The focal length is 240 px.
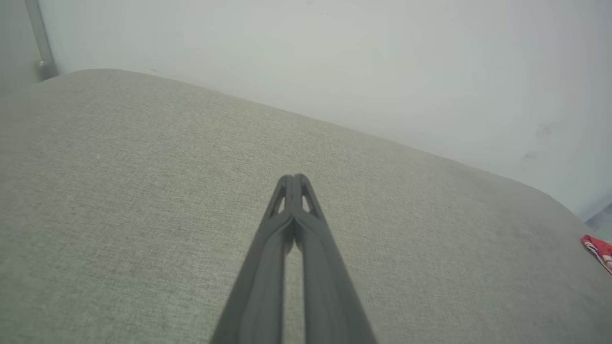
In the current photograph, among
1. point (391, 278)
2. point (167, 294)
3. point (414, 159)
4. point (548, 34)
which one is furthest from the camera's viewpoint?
point (548, 34)

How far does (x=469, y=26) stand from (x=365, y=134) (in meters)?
0.36

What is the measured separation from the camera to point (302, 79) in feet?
1.98

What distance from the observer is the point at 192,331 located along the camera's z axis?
14.9cm

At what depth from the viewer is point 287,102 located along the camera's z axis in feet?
2.09

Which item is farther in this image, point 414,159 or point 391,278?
point 414,159

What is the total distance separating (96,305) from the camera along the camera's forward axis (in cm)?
14.1

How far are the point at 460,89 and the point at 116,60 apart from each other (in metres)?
0.90

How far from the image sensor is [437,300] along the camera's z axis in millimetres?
215

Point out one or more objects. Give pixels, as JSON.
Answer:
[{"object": "garment", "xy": [597, 248]}, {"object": "grey vertical pipe", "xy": [40, 43]}]

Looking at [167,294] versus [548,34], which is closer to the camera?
[167,294]

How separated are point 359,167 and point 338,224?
125 mm

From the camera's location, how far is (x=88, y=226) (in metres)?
0.18

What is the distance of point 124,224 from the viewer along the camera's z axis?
0.608 ft

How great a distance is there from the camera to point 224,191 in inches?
9.43

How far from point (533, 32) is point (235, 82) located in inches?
28.81

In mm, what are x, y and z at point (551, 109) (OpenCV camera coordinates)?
(689, -148, 620)

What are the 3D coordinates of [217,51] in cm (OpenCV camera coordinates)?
(-21.4, -27.4, 57.4)
